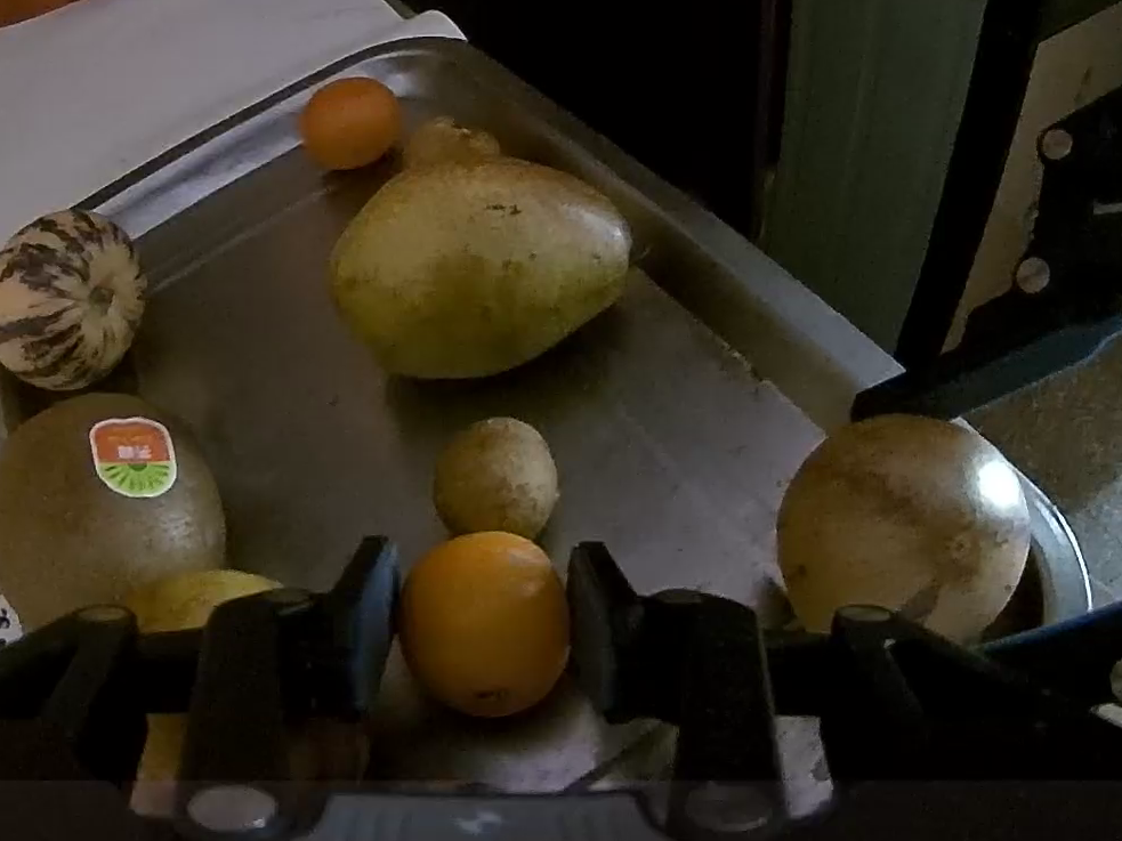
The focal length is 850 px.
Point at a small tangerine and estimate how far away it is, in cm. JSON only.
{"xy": [349, 121], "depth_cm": 27.0}
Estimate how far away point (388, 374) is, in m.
0.230
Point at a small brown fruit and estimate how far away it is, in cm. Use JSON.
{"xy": [497, 476], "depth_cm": 17.9}
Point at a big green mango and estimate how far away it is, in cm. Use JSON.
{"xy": [477, 264], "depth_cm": 18.6}
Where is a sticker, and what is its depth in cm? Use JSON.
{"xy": [132, 457], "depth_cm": 16.9}
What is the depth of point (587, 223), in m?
0.199
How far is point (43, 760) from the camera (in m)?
0.062
